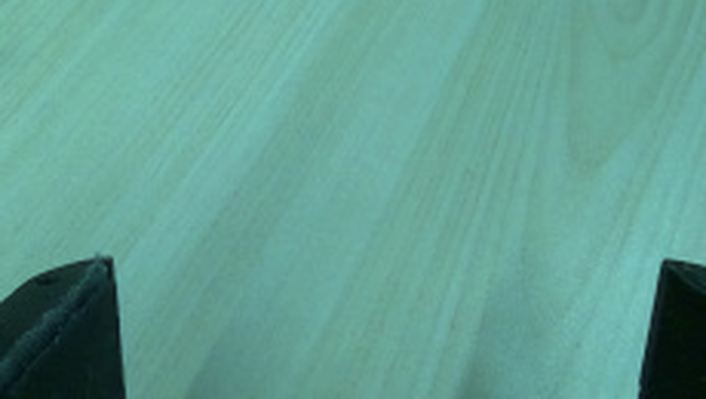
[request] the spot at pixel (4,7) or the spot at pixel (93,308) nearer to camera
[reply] the spot at pixel (93,308)
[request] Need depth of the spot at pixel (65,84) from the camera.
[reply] ~15.0 cm
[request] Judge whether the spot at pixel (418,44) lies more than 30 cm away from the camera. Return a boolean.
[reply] false
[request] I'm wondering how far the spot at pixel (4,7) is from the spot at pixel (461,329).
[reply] ~13.0 cm
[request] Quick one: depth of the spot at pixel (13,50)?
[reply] ~15.3 cm
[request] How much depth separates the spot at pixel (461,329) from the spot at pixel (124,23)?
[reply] ~3.0 cm
